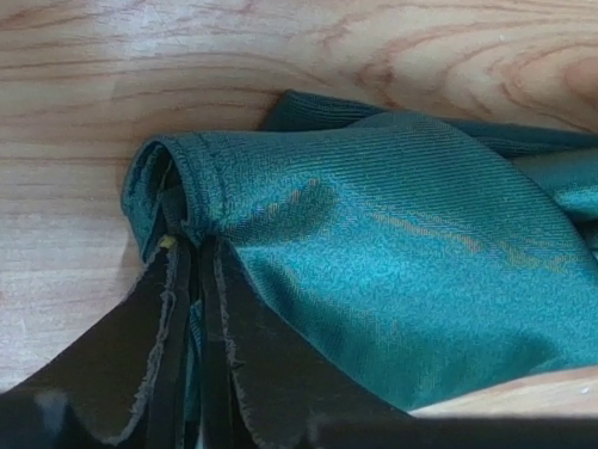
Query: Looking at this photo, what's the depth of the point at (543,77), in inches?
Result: About 7.1 in.
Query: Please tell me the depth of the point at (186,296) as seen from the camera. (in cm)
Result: Close to 11.1 cm.
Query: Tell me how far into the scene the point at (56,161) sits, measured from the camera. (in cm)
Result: It's roughly 13.4 cm from the lens.
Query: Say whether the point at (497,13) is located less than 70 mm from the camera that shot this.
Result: nope
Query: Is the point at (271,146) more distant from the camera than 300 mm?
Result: nope
